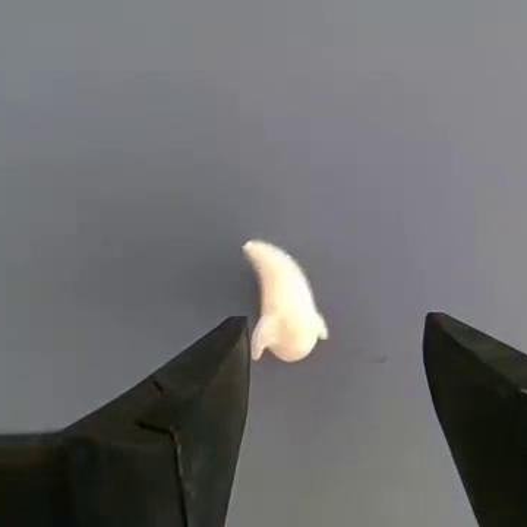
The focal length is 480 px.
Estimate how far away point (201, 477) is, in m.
0.074
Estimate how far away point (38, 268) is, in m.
0.112
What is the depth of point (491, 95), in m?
0.137
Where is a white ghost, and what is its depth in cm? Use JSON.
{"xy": [292, 330], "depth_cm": 12.2}
